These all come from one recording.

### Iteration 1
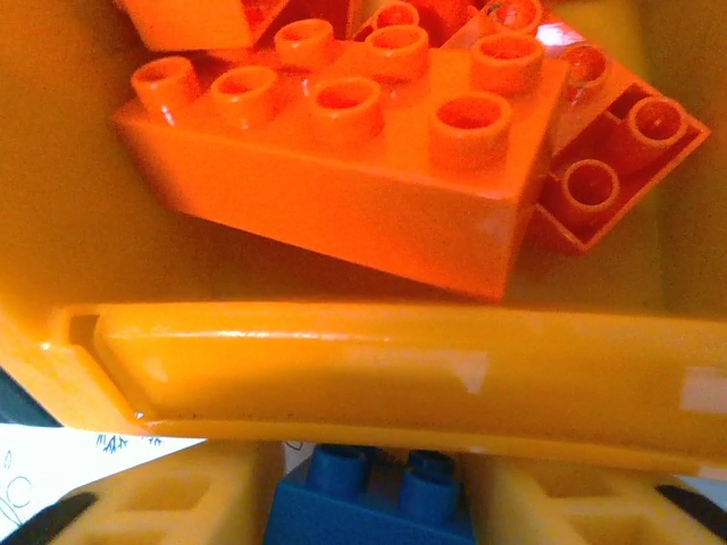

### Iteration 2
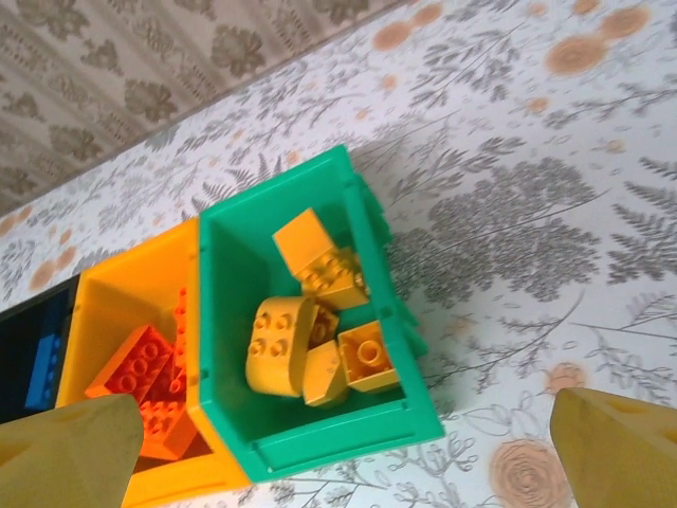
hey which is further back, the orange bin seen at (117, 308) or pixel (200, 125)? pixel (200, 125)
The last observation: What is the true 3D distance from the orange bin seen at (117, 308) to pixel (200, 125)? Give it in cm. 25.9
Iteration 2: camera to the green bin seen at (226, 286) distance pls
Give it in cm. 28.5
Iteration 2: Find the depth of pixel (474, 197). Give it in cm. 30.4
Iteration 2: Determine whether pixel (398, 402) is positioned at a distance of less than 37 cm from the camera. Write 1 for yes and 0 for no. 1
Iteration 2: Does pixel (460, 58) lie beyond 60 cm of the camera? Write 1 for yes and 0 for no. 0
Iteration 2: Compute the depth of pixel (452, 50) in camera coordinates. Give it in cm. 37.9
